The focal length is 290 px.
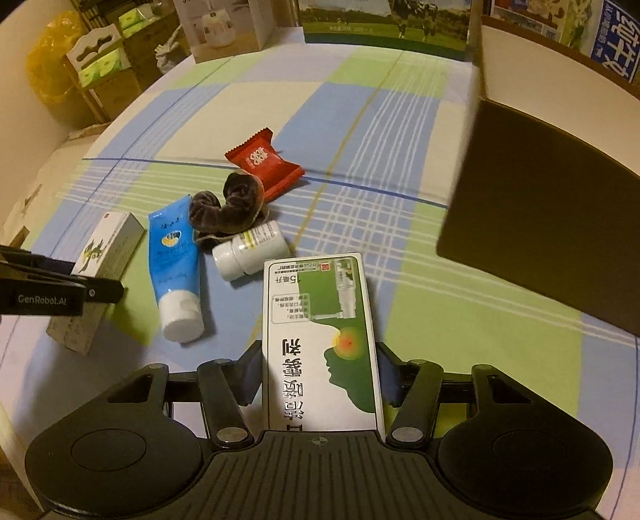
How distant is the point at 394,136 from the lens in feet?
0.84

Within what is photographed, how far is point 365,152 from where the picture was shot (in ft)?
0.82

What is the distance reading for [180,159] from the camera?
0.923 ft

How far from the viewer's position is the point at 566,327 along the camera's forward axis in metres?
0.15

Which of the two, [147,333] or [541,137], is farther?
[147,333]

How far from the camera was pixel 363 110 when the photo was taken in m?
0.28

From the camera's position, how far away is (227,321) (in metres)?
0.19

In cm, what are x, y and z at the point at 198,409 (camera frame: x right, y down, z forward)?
(-7.1, 7.7, 15.2)

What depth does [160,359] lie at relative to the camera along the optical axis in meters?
0.18

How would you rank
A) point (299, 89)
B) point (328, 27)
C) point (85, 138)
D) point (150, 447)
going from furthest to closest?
point (85, 138) > point (328, 27) > point (299, 89) > point (150, 447)

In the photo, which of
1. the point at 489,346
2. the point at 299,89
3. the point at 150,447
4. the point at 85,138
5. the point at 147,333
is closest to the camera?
the point at 150,447

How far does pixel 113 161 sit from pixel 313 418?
400 mm

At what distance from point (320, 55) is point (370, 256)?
14.64 inches

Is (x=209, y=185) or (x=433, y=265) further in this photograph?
(x=209, y=185)

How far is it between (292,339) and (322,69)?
0.38 meters

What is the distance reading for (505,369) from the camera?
151mm

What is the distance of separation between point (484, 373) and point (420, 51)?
48.7 cm

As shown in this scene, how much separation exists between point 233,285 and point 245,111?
0.762 feet

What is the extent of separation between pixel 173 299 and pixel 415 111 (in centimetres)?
29.1

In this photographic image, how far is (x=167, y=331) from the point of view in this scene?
0.16 metres

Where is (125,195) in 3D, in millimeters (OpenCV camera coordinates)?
(-213, -90, 270)

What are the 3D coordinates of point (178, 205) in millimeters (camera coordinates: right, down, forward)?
(-127, -65, 243)

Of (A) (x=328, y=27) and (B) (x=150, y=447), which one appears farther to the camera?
(A) (x=328, y=27)
